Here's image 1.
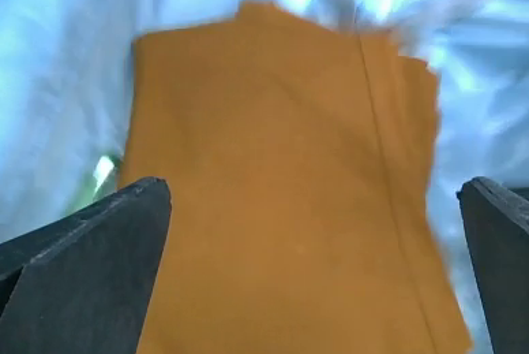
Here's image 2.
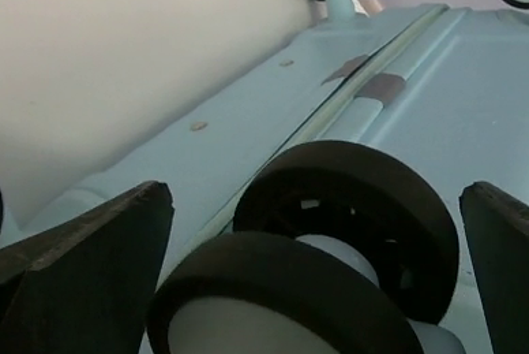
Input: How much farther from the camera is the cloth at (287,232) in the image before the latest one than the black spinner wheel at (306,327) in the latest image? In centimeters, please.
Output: 30.0 centimeters
